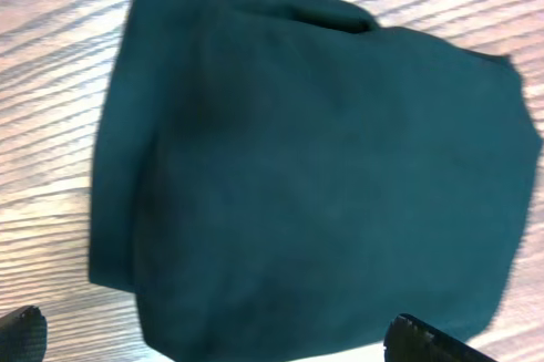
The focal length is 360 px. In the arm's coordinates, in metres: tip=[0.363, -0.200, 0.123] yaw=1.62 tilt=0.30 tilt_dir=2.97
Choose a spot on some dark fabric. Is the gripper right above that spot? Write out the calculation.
Dark fabric: pixel (319, 143)
Going straight down, the gripper lands at: (204, 229)
Error right in the picture ≈ 0.064 m
Error up in the picture ≈ 0.048 m
Picture right, in the arm's axes = (cos(yaw), sin(yaw)) = (cos(1.62), sin(1.62)) = (-0.049, 0.999)
Picture up, in the arm's axes = (-sin(yaw), cos(yaw)) = (-0.999, -0.049)
Move = error right · picture right + error up · picture up = 0.064 · (-0.049, 0.999) + 0.048 · (-0.999, -0.049) = (-0.051, 0.062) m
Goal = tip + move = (0.363, -0.200) + (-0.051, 0.062) = (0.312, -0.138) m
Distance to move = √((-0.051)² + 0.062²) = 0.080 m
Lined up (within 0.02 m)? 0.080 ≥ 0.02, so no
